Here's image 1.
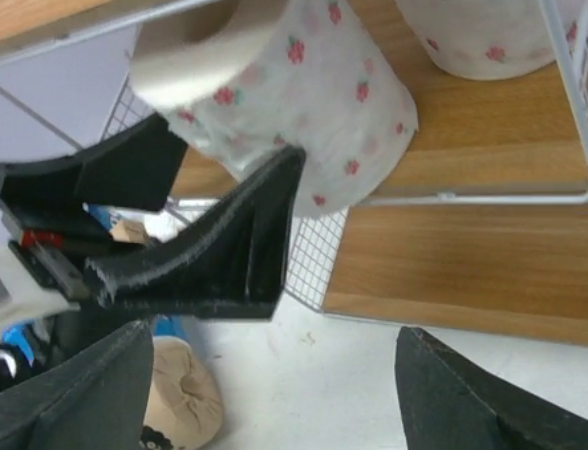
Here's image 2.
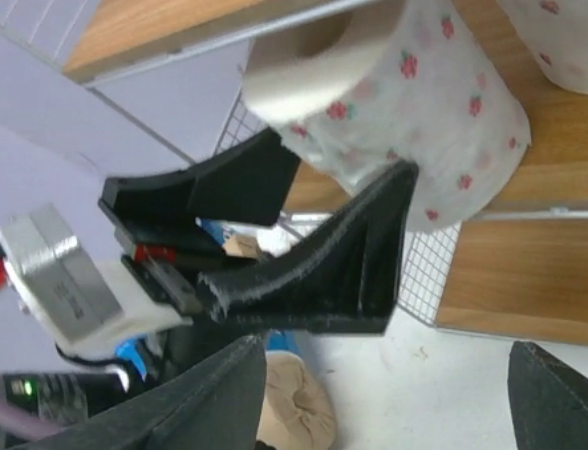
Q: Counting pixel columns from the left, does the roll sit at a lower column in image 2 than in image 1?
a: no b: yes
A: a
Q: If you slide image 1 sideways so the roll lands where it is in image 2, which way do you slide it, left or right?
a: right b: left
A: a
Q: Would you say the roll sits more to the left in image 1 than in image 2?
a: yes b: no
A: a
